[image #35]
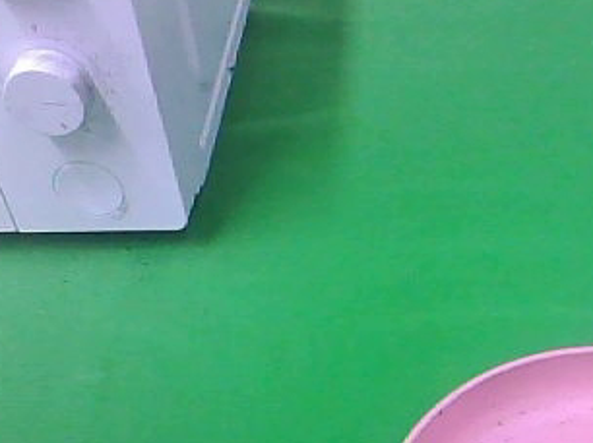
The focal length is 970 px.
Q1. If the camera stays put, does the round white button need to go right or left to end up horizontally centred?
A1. Right

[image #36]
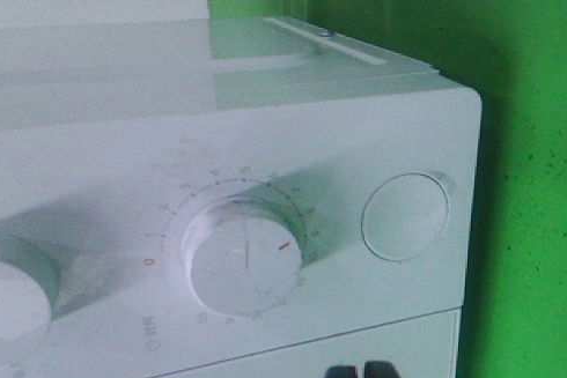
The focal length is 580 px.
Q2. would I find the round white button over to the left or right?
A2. Right

